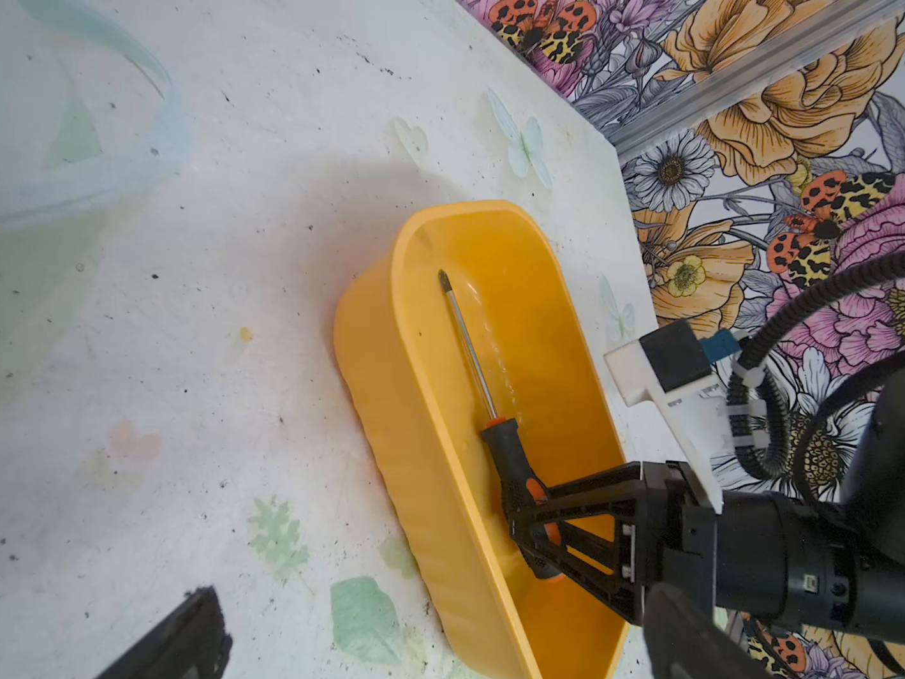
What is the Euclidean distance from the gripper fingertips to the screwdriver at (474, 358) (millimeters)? Around 223 millimeters
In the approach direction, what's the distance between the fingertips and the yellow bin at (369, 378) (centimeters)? Around 11.8 centimeters
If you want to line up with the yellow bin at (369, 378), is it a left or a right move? Left
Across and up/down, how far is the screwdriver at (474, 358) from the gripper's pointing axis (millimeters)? 29 millimeters right; 42 millimeters down
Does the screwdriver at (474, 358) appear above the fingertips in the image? Yes
